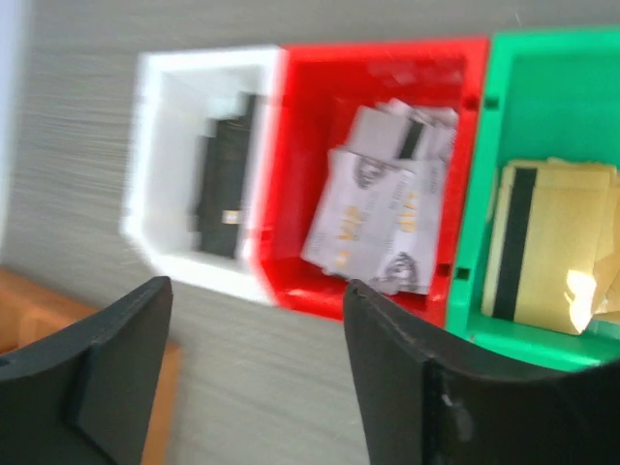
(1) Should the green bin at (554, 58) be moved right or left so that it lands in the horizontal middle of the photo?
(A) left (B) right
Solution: A
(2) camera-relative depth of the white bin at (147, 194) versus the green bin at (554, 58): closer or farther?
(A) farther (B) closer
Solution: A
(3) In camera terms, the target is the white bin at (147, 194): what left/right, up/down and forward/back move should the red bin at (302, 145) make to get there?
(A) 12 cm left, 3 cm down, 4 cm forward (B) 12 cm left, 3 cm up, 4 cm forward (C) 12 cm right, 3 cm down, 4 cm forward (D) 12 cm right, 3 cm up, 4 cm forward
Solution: A
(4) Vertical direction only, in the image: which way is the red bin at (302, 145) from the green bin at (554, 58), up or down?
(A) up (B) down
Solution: B
